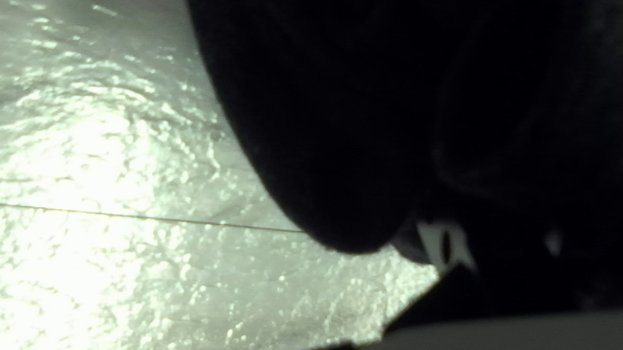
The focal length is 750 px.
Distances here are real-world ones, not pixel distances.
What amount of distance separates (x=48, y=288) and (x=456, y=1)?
12.5 centimetres

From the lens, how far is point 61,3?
163 mm

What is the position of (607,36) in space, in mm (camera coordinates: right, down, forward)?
(37, -18, 101)

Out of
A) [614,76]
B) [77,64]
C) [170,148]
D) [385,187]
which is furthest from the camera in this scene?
[170,148]

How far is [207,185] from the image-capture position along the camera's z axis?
0.204 metres

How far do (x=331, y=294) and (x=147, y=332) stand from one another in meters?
0.066

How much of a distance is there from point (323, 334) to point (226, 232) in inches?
2.36

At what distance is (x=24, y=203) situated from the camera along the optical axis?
0.566 ft

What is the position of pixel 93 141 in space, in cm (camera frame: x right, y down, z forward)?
(-5.3, -0.8, 17.9)

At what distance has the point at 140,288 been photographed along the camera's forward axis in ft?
0.660

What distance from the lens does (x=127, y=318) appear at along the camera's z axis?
0.662ft

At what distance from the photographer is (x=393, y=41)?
0.123 m

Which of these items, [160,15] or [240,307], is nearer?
[160,15]

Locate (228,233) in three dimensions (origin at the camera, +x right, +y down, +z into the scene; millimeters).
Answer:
(-24, 17, 214)

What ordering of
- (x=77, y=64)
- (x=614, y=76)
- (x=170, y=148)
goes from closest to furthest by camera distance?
(x=614, y=76)
(x=77, y=64)
(x=170, y=148)

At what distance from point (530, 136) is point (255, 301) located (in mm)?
139

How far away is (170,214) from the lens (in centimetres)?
20.0

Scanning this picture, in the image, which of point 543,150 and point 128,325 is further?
point 128,325

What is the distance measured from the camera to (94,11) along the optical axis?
0.553ft

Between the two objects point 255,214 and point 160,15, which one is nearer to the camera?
point 160,15

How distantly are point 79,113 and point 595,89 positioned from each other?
4.60 inches

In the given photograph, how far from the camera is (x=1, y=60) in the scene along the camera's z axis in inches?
6.24

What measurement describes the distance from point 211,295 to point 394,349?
0.480 ft
